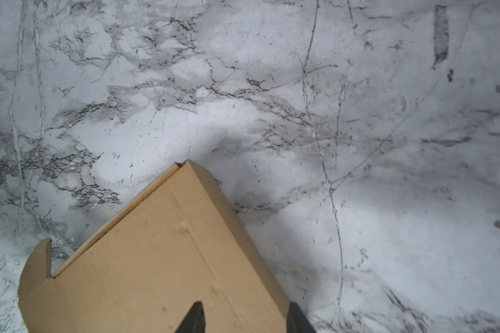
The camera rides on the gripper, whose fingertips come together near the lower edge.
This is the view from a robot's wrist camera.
Question: Would the tool's pointing direction hit within 4 centimetres of the cardboard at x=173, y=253?
Answer: No

Question: If the gripper moves 4.2 centimetres in the direction it points, is it still short of the cardboard, or not?
Answer: Yes

